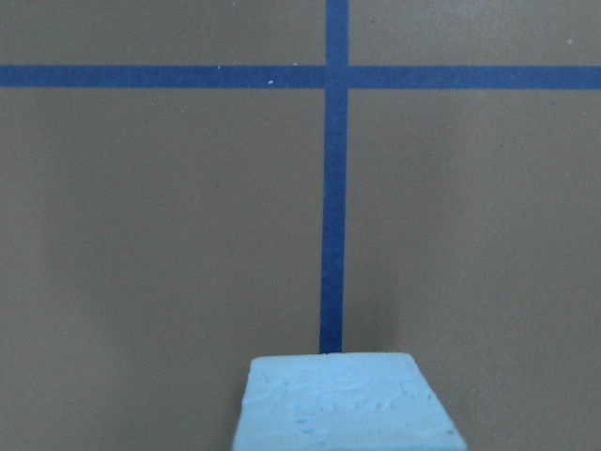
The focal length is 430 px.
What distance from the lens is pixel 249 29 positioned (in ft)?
0.63

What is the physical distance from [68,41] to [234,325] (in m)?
0.15

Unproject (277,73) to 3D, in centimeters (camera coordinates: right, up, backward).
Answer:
(-1.0, 6.6, -19.2)

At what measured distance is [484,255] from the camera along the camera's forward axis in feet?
0.62

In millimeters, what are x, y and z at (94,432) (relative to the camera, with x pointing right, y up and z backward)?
(-96, -97, -201)

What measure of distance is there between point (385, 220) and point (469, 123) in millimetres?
55

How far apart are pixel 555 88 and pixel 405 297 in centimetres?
11.0

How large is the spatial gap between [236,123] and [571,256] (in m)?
0.16

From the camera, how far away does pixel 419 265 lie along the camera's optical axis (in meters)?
0.19

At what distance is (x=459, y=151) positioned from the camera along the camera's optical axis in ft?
0.62

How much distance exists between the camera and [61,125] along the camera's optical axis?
197 mm

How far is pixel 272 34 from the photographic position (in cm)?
19.1

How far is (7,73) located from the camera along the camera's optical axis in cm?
19.8

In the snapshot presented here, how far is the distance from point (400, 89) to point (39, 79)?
16.3 centimetres

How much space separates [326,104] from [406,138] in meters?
0.04

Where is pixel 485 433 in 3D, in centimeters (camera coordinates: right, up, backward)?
(8.2, -9.3, -19.1)

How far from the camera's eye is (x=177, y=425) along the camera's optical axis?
0.652 feet

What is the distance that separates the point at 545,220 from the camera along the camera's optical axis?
187mm
